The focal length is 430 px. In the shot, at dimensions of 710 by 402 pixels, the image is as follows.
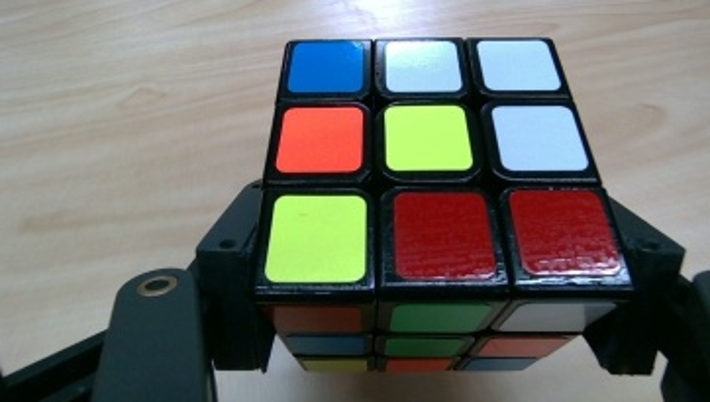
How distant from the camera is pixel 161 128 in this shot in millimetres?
183

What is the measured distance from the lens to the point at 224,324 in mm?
77

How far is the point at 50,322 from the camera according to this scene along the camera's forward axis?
0.140 metres

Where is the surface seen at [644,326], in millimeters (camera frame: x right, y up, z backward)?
(51, -22, -73)

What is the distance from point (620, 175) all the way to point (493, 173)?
0.113 metres

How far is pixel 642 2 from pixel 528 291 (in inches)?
8.95

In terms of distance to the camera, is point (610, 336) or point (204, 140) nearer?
point (610, 336)

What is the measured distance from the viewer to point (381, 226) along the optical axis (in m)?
0.072

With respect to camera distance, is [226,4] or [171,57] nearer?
[171,57]

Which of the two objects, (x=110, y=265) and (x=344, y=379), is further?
(x=110, y=265)

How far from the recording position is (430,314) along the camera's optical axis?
70 mm

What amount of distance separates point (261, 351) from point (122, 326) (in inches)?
1.01

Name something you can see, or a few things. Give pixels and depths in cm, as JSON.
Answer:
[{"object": "puzzle cube", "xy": [428, 193], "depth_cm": 7.5}]

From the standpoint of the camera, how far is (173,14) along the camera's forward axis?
8.83 inches

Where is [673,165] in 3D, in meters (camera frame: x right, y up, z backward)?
(0.125, 0.014, -0.160)

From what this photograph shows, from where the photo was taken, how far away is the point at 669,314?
2.69 inches

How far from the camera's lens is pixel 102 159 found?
0.175 m

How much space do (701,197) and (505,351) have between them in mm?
122
